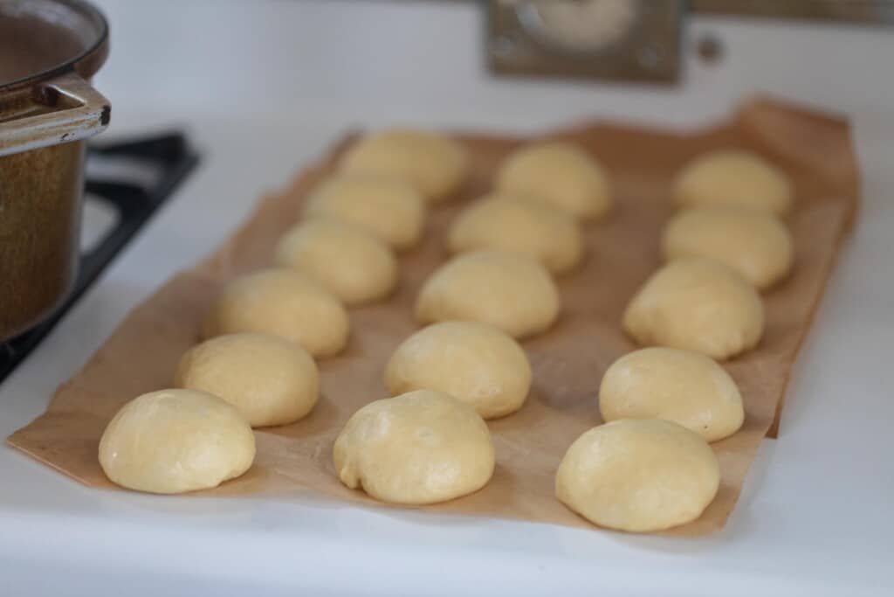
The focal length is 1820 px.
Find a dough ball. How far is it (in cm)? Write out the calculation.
Location: (638, 475)
Endpoints: (556, 476), (718, 475)
Apparent size = √((718 − 556)² + (476 − 475)²) = 162 px
Real size ≈ 6.7 cm
Depth = focal length × real size / apparent size = 1820 × 6.7 / 162 = 75.3 cm
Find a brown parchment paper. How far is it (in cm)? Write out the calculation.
Location: (553, 350)
Endpoints: (14, 438), (853, 218)
Apparent size = √((853 − 14)² + (438 − 218)²) = 867 px
Real size ≈ 44.0 cm
Depth = focal length × real size / apparent size = 1820 × 44.0 / 867 = 92.4 cm
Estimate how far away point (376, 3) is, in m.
1.16
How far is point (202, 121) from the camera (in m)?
1.20
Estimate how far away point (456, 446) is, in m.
0.76
